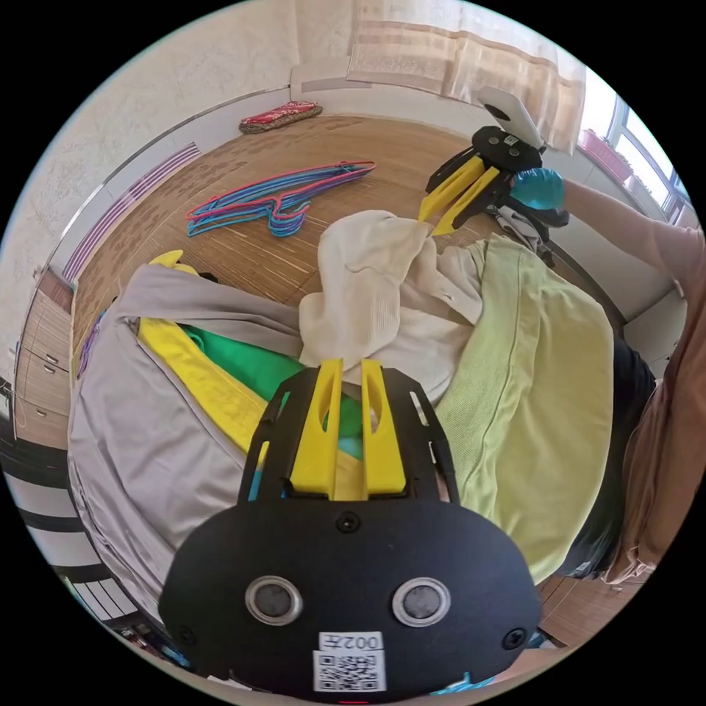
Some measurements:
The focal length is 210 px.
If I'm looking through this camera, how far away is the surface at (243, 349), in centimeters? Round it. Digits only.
23

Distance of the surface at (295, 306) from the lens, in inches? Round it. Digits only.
11

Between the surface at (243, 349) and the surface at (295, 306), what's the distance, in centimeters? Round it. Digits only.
10

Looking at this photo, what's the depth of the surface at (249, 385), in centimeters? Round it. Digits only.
21

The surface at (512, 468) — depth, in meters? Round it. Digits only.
0.18

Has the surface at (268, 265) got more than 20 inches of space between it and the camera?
Nope.

